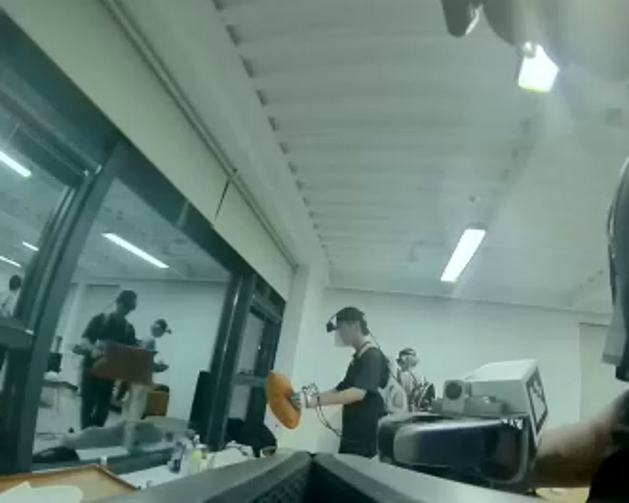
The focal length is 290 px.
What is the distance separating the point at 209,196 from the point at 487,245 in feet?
9.185

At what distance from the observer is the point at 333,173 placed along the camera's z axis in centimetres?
258.5

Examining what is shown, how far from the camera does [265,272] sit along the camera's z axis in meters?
2.869

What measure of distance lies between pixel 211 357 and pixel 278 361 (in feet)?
3.263

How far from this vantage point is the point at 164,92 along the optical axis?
150.5 cm

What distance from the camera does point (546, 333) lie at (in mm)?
3493

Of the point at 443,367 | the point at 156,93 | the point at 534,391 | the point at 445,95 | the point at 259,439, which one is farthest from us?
the point at 443,367

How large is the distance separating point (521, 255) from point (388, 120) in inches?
88.28

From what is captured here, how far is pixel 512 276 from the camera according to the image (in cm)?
333.4

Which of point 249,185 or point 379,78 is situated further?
point 249,185

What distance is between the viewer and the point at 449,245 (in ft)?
10.318

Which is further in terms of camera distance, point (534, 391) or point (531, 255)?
point (531, 255)

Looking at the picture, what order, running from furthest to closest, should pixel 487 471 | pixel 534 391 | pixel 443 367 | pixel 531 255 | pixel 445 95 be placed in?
1. pixel 443 367
2. pixel 531 255
3. pixel 445 95
4. pixel 534 391
5. pixel 487 471

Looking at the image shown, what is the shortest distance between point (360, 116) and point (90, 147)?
1662mm

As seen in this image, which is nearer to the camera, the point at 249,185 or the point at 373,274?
the point at 249,185

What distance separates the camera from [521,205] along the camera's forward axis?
2326 millimetres

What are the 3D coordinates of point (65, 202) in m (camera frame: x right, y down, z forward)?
(-1.103, -0.279, 1.066)

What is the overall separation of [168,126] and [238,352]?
185.7 centimetres

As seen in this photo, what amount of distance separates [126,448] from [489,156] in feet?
11.129

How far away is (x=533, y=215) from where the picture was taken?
7.823 feet

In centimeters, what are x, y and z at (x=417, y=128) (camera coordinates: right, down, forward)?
(72.3, -90.1, 200.6)

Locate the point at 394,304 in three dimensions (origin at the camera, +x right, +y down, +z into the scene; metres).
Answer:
(1.224, 0.784, 4.243)

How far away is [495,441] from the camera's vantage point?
180 millimetres
